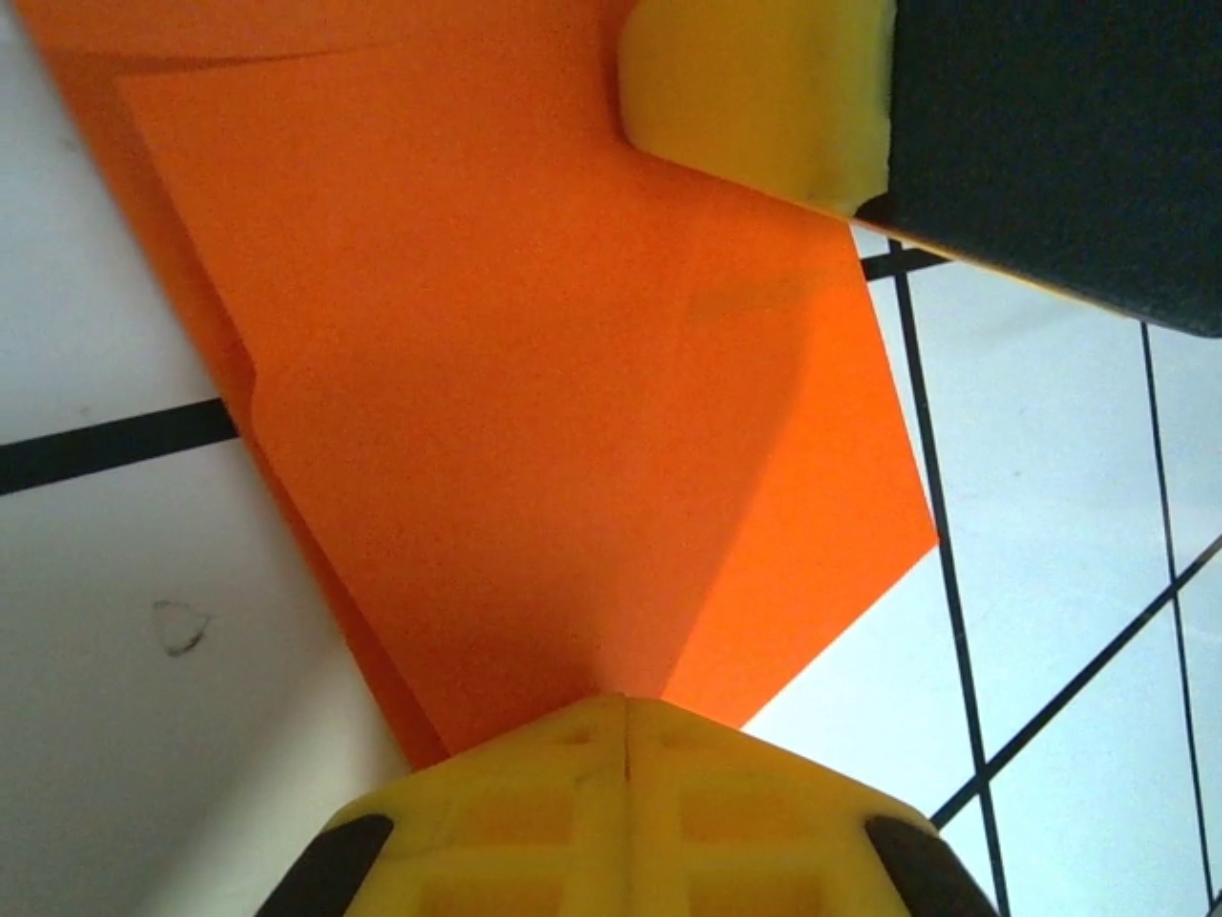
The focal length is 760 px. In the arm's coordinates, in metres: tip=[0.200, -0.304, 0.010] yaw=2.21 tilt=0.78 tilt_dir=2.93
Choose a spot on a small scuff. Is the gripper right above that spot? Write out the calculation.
Small scuff: at (180, 629)
Going straight down, the gripper lands at: (606, 732)
Gap right in the image ≈ -0.047 m
Gap up in the image ≈ 0.019 m
Image right, in the arm's axes = (cos(yaw), sin(yaw)) = (cos(2.21), sin(2.21)) = (-0.597, 0.803)
Image up, in the arm's axes = (-sin(yaw), cos(yaw)) = (-0.803, -0.597)
Move = gap right * image right + gap up * image up = -0.047 * (-0.597, 0.803) + 0.019 * (-0.803, -0.597) = (0.013, -0.049) m
Target = tip + move = (0.200, -0.304) + (0.013, -0.049) = (0.213, -0.353) m
Length of the move = sqrt(0.013^2 + (-0.049)^2) = 0.051 m
Lined up (within 0.02 m)? 0.051 >= 0.02, so no
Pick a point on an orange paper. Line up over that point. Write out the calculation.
Orange paper: at (558, 383)
Going straight down, the gripper lands at: (606, 732)
Gap right in the image ≈ -0.007 m
Gap up in the image ≈ 0.044 m
Image right, in the arm's axes = (cos(yaw), sin(yaw)) = (cos(2.21), sin(2.21)) = (-0.597, 0.803)
Image up, in the arm's axes = (-sin(yaw), cos(yaw)) = (-0.803, -0.597)
Move = gap right * image right + gap up * image up = -0.007 * (-0.597, 0.803) + 0.044 * (-0.803, -0.597) = (-0.031, -0.032) m
Target = tip + move = (0.200, -0.304) + (-0.031, -0.032) = (0.169, -0.336) m
Length of the move = sqrt((-0.031)^2 + (-0.032)^2) = 0.045 m
Lined up before moving (within 0.02 m)? 0.045 >= 0.02, so no
